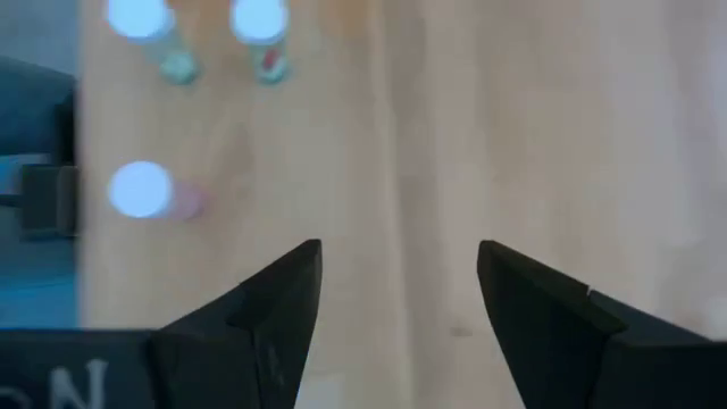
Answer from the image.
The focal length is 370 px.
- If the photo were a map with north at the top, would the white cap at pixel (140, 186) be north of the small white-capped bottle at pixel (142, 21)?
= no
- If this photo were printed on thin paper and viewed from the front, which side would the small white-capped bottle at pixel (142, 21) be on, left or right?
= left
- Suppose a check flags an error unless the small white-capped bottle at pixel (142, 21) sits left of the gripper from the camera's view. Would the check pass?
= yes
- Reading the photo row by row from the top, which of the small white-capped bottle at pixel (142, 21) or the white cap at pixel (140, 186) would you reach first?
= the small white-capped bottle
